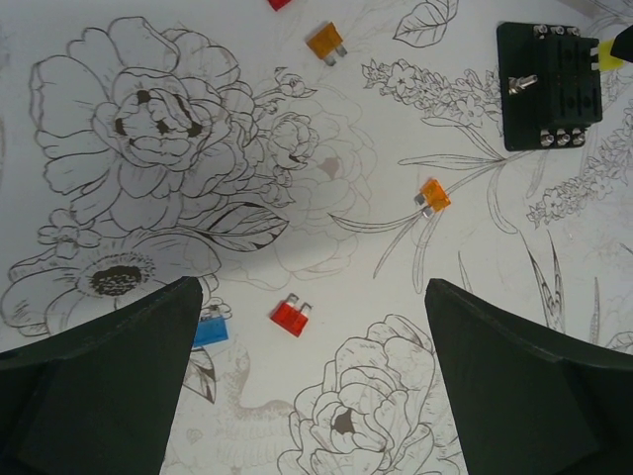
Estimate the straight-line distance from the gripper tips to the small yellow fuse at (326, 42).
14.9 centimetres
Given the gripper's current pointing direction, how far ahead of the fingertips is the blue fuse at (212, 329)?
1.4 centimetres
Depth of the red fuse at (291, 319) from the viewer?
22.0 centimetres
